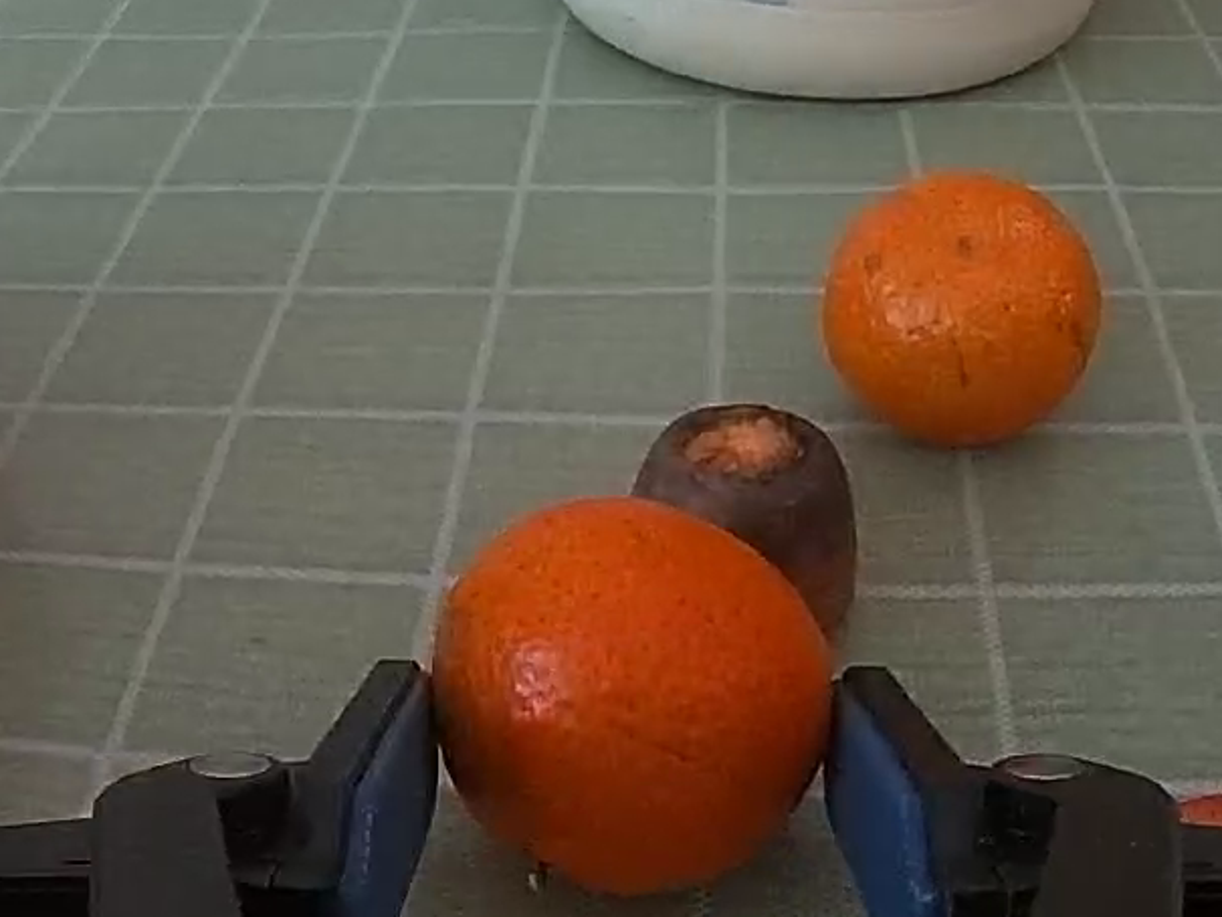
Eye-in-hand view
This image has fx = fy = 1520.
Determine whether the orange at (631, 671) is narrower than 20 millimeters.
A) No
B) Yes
A
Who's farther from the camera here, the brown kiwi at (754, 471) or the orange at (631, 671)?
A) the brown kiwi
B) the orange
A
